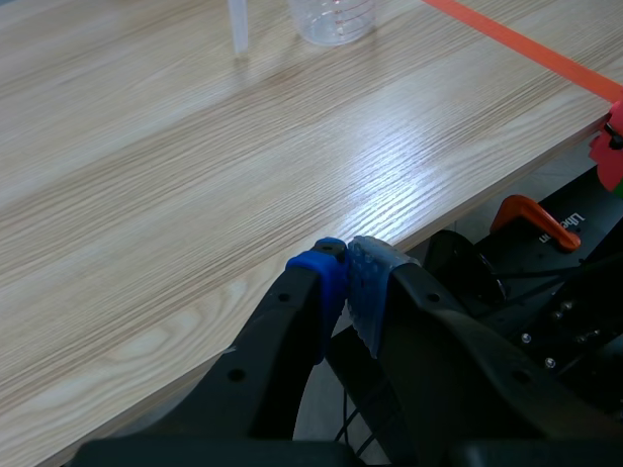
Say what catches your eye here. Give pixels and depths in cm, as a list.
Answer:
- empty cup (333, 10): 32.4 cm

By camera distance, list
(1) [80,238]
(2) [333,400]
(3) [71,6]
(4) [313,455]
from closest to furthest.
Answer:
(4) [313,455], (1) [80,238], (3) [71,6], (2) [333,400]

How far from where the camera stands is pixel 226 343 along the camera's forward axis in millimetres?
218

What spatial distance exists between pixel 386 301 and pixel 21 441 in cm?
22.0

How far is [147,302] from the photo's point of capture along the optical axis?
0.791 feet

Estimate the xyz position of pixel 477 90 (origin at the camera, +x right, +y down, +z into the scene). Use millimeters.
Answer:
(127, -109, 301)

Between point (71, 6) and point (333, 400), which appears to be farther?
point (333, 400)

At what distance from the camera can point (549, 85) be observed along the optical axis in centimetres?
29.3

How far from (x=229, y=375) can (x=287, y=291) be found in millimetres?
28

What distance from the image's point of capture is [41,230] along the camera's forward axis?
0.943 feet

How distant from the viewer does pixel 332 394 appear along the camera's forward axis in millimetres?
877

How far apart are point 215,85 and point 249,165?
0.11 m

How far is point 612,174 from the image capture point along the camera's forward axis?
0.28 meters

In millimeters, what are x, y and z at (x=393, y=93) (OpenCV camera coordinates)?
(65, -111, 314)

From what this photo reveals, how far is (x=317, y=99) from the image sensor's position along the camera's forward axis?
324 mm

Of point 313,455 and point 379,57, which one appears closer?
point 313,455

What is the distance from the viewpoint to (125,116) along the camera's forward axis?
350 millimetres

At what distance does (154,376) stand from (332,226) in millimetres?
133
